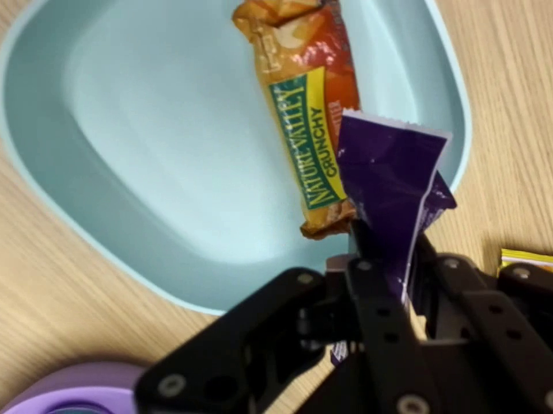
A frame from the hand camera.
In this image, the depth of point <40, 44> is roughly 17 centimetres.
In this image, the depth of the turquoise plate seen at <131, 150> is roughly 21 centimetres.
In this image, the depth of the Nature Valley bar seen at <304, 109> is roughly 18 centimetres.
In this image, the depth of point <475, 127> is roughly 23 centimetres.
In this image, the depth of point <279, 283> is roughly 12 centimetres.
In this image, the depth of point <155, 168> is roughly 22 centimetres.
